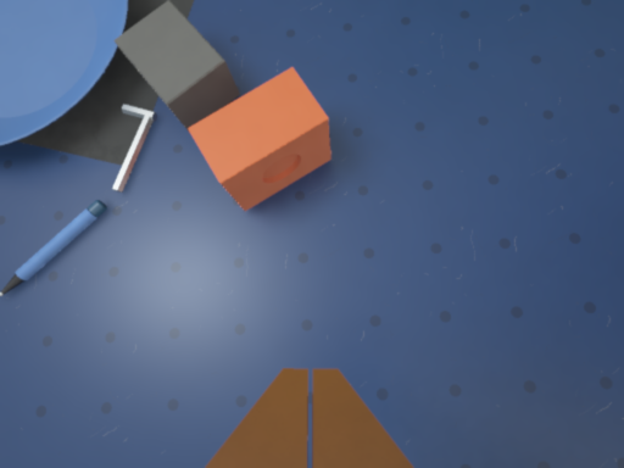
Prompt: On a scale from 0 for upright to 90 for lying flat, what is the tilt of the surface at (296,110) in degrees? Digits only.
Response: 90

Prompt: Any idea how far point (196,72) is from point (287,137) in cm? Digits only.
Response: 9.4

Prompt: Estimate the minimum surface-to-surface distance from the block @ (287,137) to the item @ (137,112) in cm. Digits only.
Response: 6.5

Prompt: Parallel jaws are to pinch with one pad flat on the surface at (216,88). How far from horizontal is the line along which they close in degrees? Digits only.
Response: 0

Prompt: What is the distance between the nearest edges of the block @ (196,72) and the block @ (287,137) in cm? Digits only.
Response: 3.8

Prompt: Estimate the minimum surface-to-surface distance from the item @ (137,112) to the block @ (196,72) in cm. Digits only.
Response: 1.0

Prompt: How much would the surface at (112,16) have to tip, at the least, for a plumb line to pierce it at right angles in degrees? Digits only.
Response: 32

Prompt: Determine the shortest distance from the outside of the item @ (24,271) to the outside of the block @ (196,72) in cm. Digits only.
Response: 8.7

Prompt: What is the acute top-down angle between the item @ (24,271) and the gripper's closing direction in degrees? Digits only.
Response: 45

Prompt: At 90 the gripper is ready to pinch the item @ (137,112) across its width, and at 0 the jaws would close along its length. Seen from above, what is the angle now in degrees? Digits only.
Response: 72

